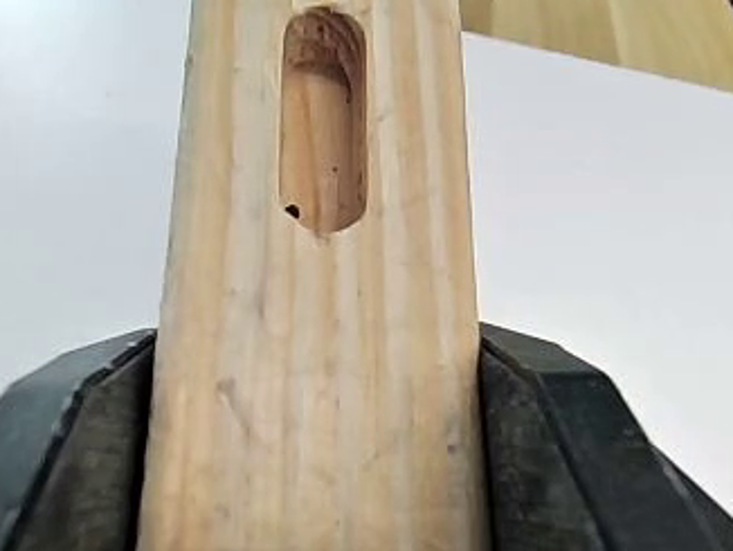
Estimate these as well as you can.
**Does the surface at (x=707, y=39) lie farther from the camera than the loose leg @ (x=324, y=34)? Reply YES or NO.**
YES

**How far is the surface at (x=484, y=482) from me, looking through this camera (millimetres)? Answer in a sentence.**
The surface at (x=484, y=482) appears at a camera distance of 84 millimetres.

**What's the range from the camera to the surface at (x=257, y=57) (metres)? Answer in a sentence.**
The surface at (x=257, y=57) appears at a camera distance of 0.107 metres.

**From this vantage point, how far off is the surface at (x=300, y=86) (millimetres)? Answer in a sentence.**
From where the picture was taken, the surface at (x=300, y=86) is about 114 millimetres away.

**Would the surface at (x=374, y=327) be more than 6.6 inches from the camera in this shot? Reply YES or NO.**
NO

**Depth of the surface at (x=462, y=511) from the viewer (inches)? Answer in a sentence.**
The surface at (x=462, y=511) appears at a camera distance of 3.2 inches.

